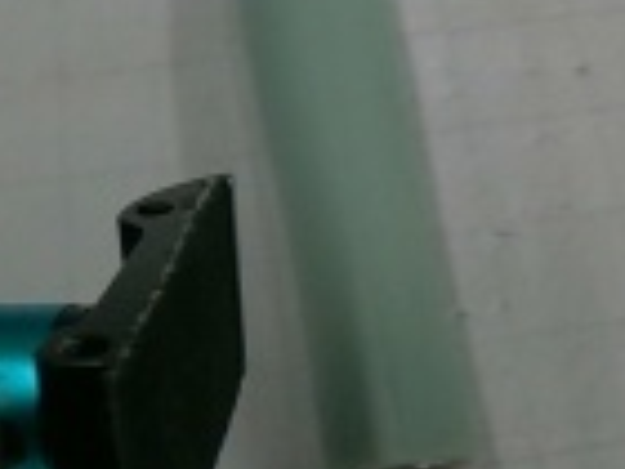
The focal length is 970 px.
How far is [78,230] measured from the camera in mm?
170

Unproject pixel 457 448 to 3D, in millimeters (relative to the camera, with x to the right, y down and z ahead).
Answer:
(23, 33, 150)

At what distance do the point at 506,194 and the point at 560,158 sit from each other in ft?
0.04

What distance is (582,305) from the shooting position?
162mm

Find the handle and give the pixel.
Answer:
(345,189)

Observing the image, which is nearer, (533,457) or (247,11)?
(533,457)

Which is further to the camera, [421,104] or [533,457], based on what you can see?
[421,104]

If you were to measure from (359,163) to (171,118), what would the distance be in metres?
0.04

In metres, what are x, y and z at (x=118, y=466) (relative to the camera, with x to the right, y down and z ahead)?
(-0.013, 0.016, 0.070)

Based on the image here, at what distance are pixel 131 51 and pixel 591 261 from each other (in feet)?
0.30

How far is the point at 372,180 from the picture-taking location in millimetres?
163

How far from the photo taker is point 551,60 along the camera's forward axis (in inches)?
6.98

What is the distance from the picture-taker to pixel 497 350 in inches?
6.31

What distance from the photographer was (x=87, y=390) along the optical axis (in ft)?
0.23

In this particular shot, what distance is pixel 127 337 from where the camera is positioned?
0.240ft

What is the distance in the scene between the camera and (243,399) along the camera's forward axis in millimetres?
159

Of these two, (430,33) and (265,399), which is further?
(430,33)

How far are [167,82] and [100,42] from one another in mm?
15
